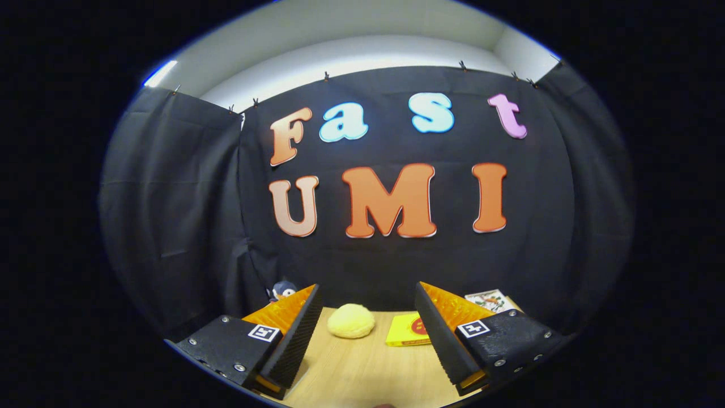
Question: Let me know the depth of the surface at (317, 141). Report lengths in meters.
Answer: Close to 0.827 m.

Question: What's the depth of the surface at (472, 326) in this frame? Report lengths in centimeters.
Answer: It's about 6.6 cm away.

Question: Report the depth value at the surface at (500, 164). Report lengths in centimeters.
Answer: I'd estimate 60.8 cm.

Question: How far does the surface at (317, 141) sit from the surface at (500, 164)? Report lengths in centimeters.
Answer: ~84.5 cm

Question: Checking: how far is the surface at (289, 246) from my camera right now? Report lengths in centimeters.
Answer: Its depth is about 90.6 cm.

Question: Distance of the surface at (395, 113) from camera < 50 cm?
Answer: No.

